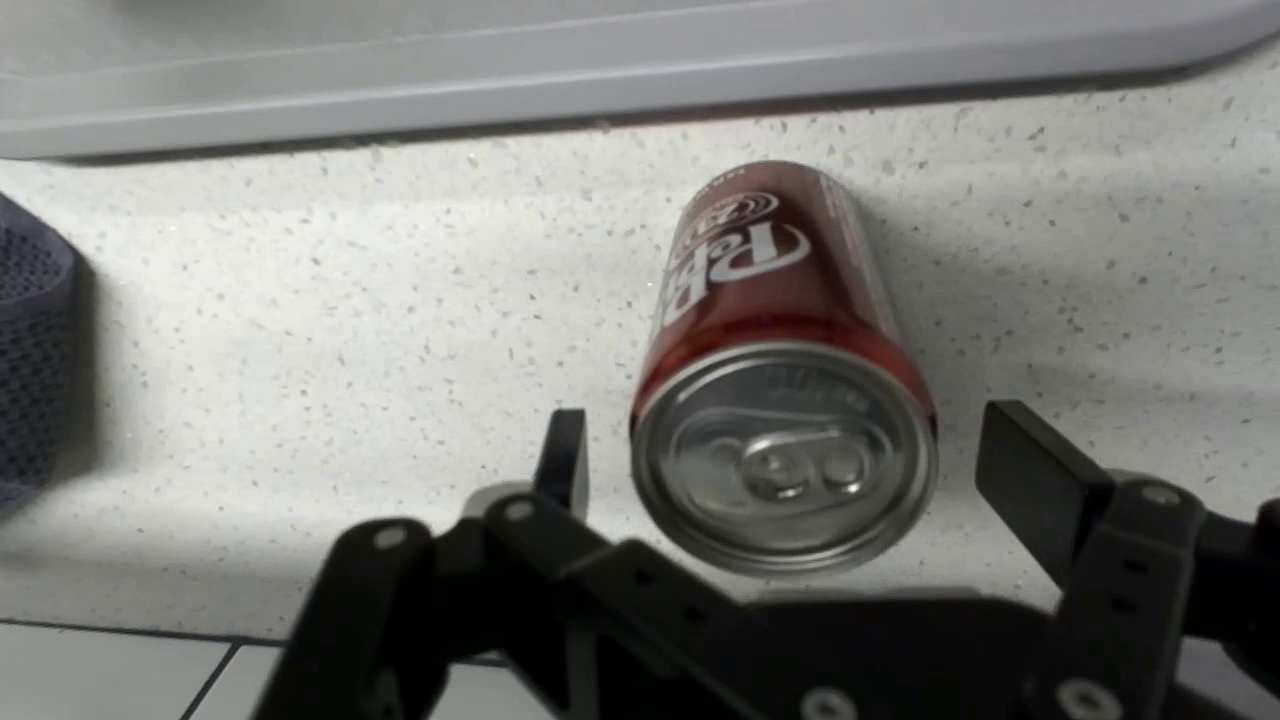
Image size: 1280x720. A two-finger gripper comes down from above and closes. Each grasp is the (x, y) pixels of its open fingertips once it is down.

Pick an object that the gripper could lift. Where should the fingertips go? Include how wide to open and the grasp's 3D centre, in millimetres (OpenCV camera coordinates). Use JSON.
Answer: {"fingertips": [[595, 382], [971, 368]], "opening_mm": 77, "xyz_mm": [27, 5, 152]}

